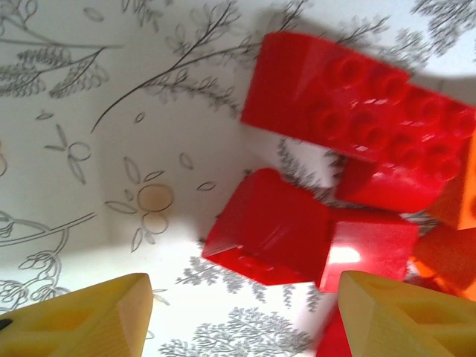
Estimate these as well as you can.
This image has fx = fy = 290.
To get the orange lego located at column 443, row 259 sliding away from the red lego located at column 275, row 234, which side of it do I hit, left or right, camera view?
Left.
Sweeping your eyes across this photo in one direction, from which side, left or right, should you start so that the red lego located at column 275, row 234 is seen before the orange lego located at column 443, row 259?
Left.
